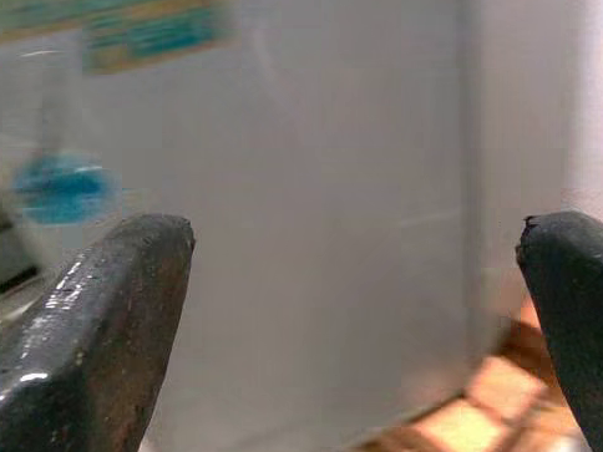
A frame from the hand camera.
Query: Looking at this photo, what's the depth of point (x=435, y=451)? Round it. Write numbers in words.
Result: Seventy-three centimetres
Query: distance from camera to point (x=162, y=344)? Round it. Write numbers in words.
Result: Nine centimetres
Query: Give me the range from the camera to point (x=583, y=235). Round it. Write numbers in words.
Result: Eight centimetres
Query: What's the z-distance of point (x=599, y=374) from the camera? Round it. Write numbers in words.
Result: Eight centimetres
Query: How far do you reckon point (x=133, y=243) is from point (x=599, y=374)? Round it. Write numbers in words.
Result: Seven centimetres
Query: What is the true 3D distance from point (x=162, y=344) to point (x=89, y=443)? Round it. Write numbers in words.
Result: Two centimetres
